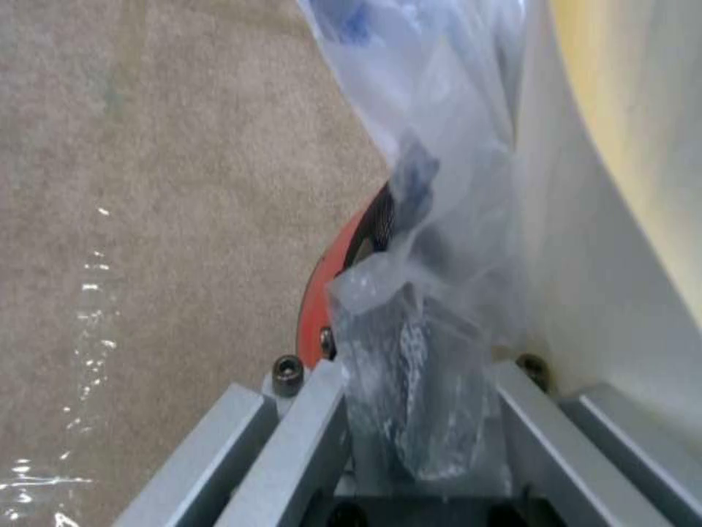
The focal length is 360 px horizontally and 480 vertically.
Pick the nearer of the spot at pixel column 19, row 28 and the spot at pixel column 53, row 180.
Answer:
That would be the spot at pixel column 53, row 180.
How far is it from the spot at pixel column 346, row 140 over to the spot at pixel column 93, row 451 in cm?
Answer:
Around 48.8cm, point to point.
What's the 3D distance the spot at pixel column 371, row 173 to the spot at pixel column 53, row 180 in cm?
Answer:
~45.4cm
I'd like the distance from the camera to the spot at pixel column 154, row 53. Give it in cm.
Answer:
58.2cm or so.
